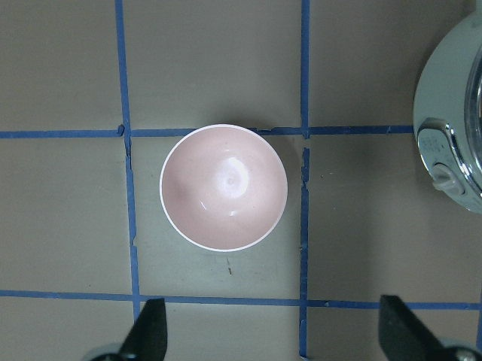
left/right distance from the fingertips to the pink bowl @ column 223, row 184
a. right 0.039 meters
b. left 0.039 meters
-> b.
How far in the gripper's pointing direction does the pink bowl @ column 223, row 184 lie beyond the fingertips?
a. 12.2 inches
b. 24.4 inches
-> a.
